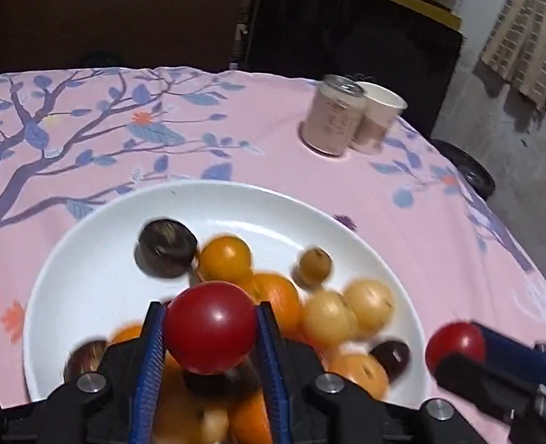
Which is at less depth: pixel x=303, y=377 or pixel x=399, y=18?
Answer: Comparing pixel x=303, y=377 with pixel x=399, y=18, the nearer to the camera is pixel x=303, y=377.
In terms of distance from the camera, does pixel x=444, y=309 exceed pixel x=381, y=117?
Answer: No.
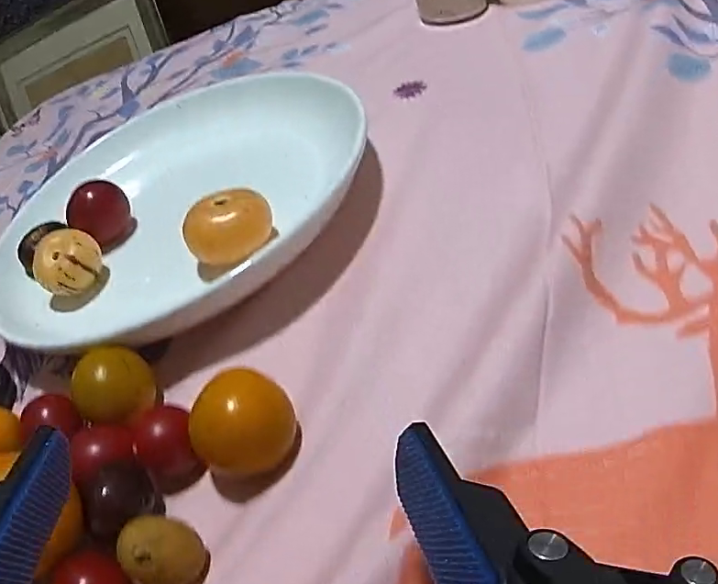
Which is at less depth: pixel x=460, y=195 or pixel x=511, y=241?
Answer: Comparing pixel x=460, y=195 with pixel x=511, y=241, the nearer to the camera is pixel x=511, y=241.
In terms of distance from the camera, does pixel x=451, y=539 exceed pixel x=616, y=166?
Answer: No.
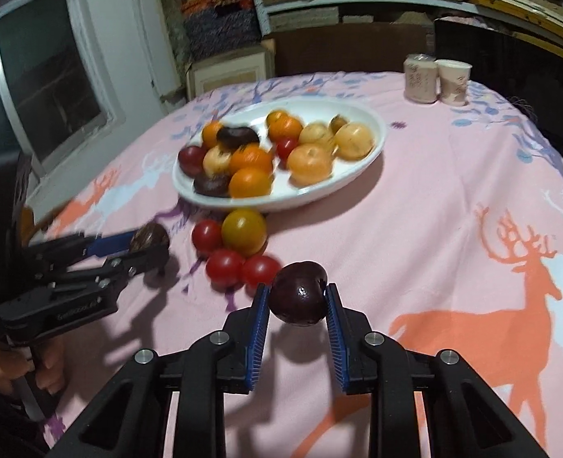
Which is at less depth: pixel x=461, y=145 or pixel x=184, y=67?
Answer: Comparing pixel x=461, y=145 with pixel x=184, y=67, the nearer to the camera is pixel x=461, y=145.
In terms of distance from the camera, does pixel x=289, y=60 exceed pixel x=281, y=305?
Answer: Yes.
